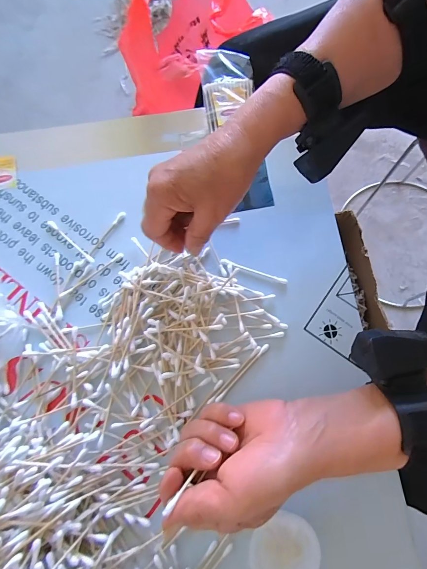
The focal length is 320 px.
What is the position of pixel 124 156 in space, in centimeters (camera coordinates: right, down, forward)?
(-10.2, -15.2, 38.4)

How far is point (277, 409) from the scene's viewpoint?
0.786 ft

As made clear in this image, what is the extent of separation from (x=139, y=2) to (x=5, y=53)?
2.948 ft

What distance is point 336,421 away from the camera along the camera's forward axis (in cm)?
22.1

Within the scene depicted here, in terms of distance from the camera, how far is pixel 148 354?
1.063 ft

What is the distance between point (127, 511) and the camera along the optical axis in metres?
0.29

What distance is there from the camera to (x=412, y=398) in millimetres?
216

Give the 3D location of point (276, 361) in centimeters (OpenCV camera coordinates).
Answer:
(6.6, 7.7, 31.3)

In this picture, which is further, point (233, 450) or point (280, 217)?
point (280, 217)

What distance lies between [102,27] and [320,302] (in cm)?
117.7

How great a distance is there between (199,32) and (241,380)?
879mm

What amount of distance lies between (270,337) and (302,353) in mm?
36

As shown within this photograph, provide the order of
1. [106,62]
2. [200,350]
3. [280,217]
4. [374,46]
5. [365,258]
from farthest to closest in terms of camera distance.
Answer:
[106,62], [365,258], [280,217], [200,350], [374,46]

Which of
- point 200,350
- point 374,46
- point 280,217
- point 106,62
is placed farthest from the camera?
point 106,62

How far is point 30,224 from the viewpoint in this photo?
379mm

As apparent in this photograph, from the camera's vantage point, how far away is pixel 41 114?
1.07 metres

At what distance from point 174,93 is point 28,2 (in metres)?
0.89

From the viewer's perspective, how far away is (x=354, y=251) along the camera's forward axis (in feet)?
2.14

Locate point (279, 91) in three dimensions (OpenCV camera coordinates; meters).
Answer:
(0.051, -0.145, 0.227)

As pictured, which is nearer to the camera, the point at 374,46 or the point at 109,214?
the point at 374,46

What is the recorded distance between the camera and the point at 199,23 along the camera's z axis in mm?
765

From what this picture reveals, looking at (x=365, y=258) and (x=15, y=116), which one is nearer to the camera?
(x=365, y=258)

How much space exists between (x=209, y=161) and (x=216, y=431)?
205 millimetres
